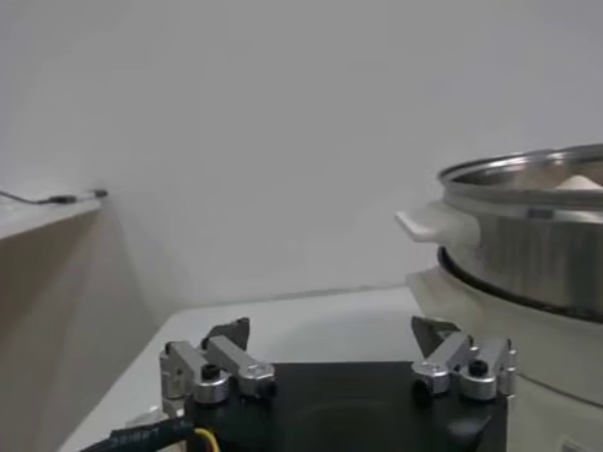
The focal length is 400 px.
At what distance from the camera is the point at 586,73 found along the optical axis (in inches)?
22.82

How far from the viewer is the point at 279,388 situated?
15.6 centimetres

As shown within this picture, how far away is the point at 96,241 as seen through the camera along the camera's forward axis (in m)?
0.694

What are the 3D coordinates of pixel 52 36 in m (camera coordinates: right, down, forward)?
(-0.382, -0.290, 0.623)

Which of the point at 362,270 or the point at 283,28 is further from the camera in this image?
the point at 362,270

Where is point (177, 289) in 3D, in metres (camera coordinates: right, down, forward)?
(-0.215, 0.110, 0.703)

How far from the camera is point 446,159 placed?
2.046ft

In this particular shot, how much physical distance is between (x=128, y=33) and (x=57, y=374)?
61.7 cm

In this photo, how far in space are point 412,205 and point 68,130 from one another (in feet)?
1.859

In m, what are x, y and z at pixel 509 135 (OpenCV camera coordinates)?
(0.318, -0.138, 0.608)

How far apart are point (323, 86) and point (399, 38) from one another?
13.0 centimetres

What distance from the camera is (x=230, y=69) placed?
0.617 meters

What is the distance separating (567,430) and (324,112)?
50.1 centimetres

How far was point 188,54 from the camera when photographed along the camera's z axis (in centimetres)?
61.6

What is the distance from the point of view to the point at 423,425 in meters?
0.129

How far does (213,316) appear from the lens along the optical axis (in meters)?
0.655

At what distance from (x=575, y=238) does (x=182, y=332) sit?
0.540m

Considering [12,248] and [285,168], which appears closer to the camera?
[285,168]

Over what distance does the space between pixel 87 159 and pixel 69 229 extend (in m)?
0.127

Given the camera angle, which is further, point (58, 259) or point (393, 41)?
point (58, 259)

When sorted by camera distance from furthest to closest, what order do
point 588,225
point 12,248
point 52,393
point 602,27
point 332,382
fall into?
point 52,393
point 12,248
point 602,27
point 588,225
point 332,382

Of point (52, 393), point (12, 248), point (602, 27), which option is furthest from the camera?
point (52, 393)

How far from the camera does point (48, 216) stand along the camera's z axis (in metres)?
0.554
